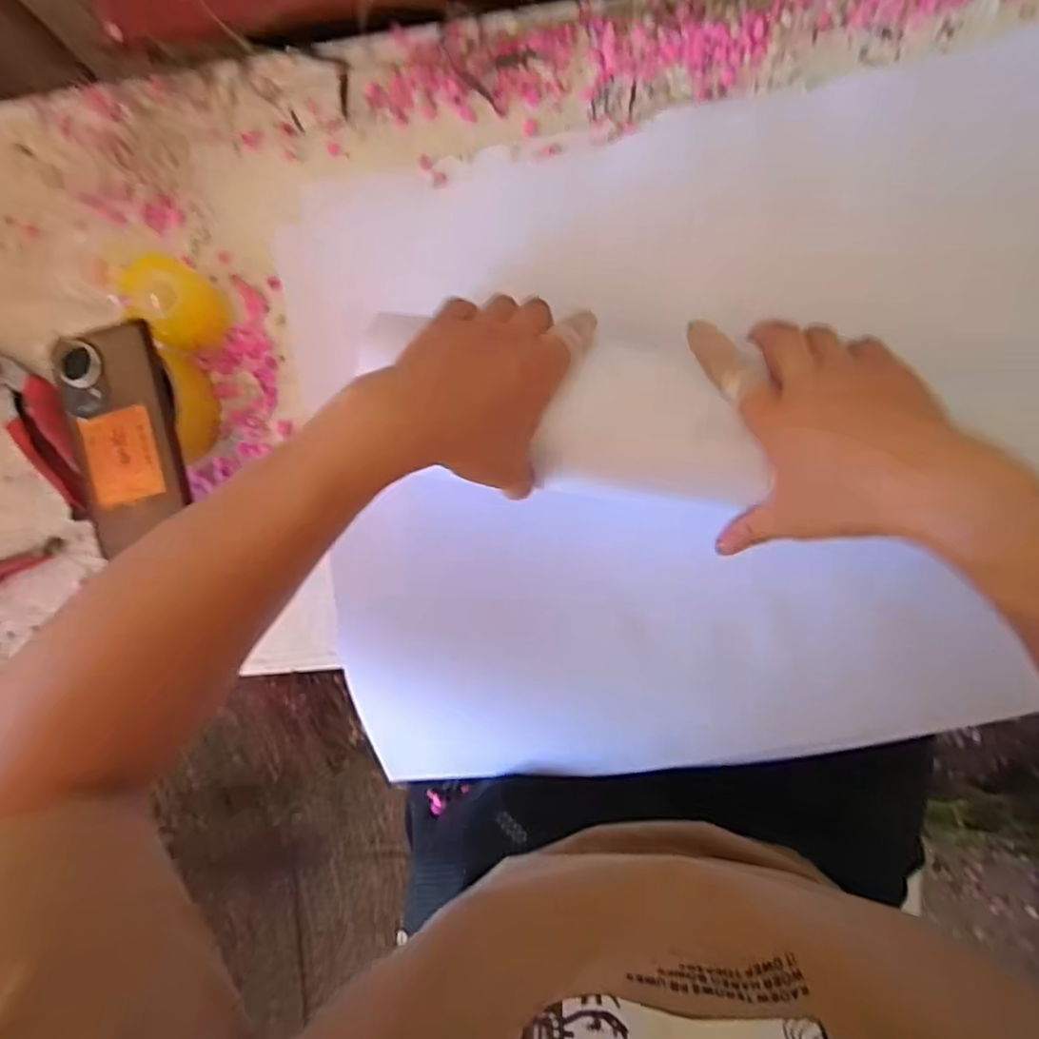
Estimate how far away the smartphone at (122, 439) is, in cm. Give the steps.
Edges: (96, 329), (149, 531)
True size across the line of sight ~ 14.5 cm
Size in pixels = sqrt((149 - 96)**2 + (531 - 329)**2) = 209 px
Focal length ~ 650 px
Distance from the camera = focal length * true size / size in pixels = 650 * 14.5 / 209 = 45.1 cm
